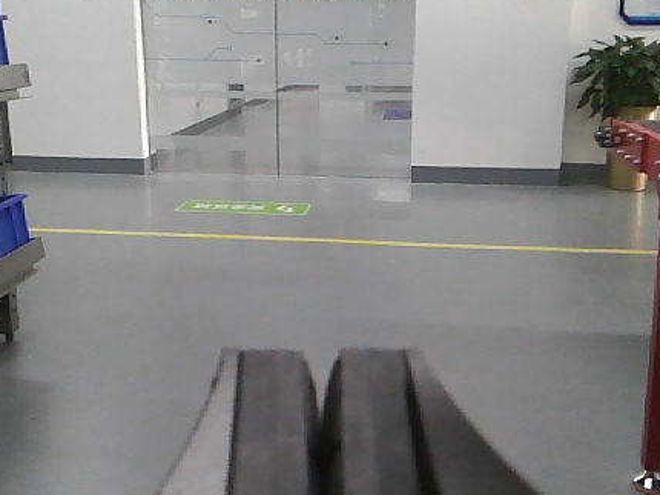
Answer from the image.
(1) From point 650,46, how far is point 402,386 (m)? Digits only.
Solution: 4.97
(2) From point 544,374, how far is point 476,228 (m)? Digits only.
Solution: 1.63
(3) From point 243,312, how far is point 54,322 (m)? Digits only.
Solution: 0.65
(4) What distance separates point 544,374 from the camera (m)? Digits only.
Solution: 2.25
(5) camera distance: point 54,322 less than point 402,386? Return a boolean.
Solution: false
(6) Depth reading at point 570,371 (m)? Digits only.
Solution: 2.28
